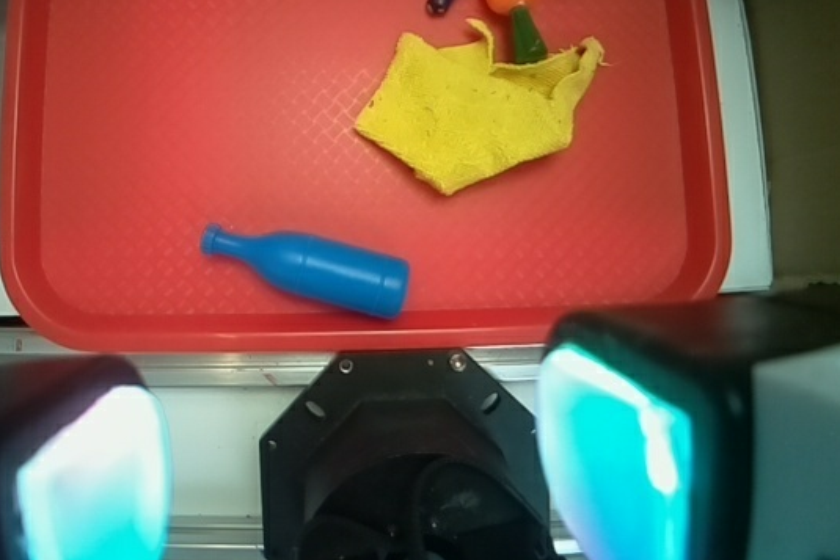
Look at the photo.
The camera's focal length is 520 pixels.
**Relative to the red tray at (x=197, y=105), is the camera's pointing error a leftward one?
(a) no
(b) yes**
a

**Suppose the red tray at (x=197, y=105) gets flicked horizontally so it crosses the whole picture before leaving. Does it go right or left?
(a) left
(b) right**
b

